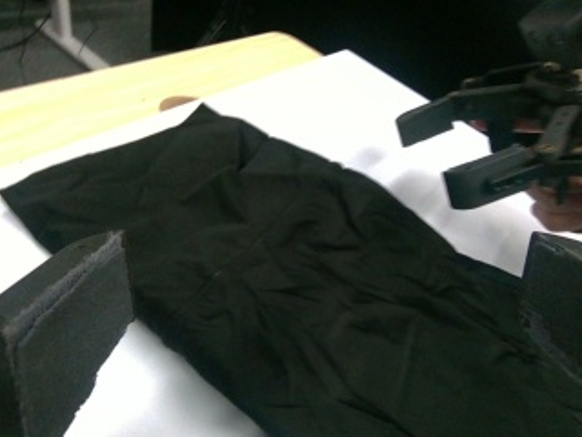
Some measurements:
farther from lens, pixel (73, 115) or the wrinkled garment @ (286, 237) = pixel (73, 115)
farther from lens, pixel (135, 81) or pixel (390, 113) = pixel (390, 113)
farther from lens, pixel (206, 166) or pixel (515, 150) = pixel (206, 166)
